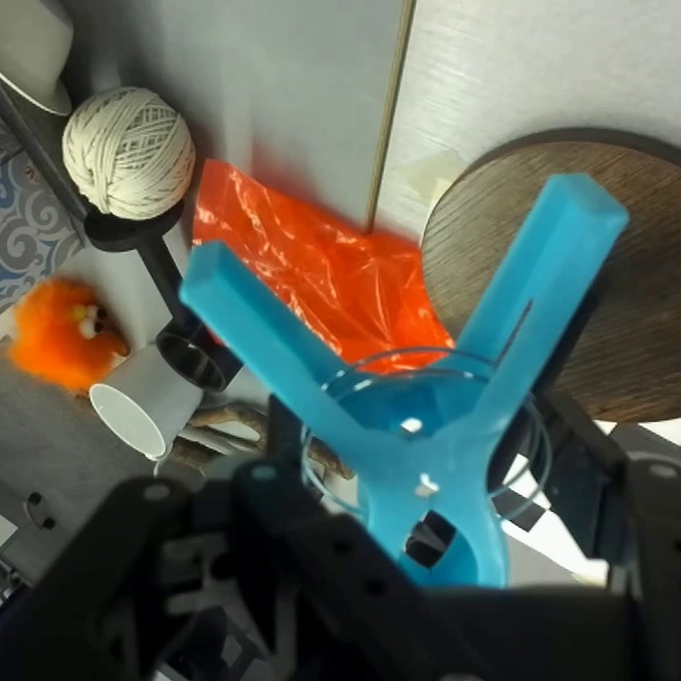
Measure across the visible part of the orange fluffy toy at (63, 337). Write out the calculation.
Real size ≈ 9.5 cm
Endpoints: (27, 372), (99, 304)
Apparent size = √((99 − 27)² + (372 − 304)²) = 99 px
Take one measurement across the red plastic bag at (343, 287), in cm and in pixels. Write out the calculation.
Real size ≈ 16.8 cm
Endpoints: (194, 223), (444, 330)
Apparent size = √((444 − 194)² + (330 − 223)²) = 272 px
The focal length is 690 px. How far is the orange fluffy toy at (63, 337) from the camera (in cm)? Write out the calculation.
Distance from the camera = focal length × real size ÷ apparent size = 690 × 9.5 ÷ 99 = 66.2 cm
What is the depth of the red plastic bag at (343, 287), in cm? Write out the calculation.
Distance from the camera = focal length × real size ÷ apparent size = 690 × 16.8 ÷ 272 = 42.6 cm
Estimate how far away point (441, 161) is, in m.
0.350
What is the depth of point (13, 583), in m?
5.040
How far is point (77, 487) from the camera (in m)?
4.290
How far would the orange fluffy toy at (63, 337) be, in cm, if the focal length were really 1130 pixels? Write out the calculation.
Distance from the camera = focal length × real size ÷ apparent size = 1130 × 9.5 ÷ 99 = 108.4 cm
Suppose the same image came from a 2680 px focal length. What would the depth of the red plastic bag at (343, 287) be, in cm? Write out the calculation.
Distance from the camera = focal length × real size ÷ apparent size = 2680 × 16.8 ÷ 272 = 165.5 cm
